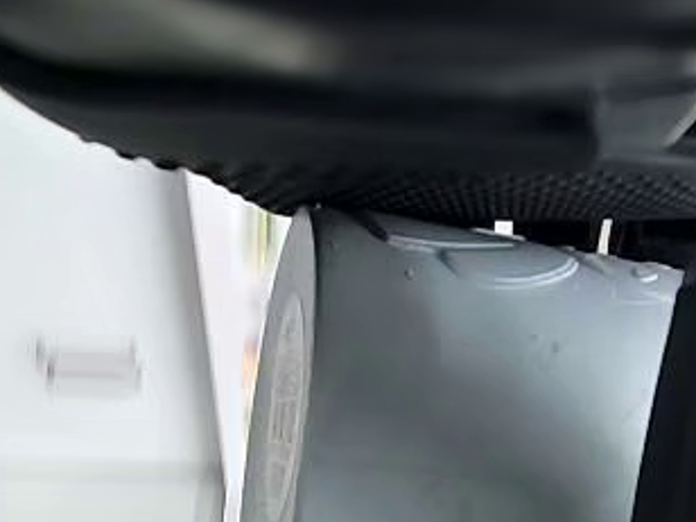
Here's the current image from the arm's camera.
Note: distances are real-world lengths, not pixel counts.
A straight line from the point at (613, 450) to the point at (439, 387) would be 2.1 centimetres long.
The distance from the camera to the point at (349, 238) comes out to 8.0 centimetres.
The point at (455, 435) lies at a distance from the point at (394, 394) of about 0.8 centimetres.
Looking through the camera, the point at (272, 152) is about 6.6 centimetres away.
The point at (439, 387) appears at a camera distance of 7.2 centimetres.
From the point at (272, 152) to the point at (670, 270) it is 5.1 centimetres.
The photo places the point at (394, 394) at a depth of 7.1 centimetres.
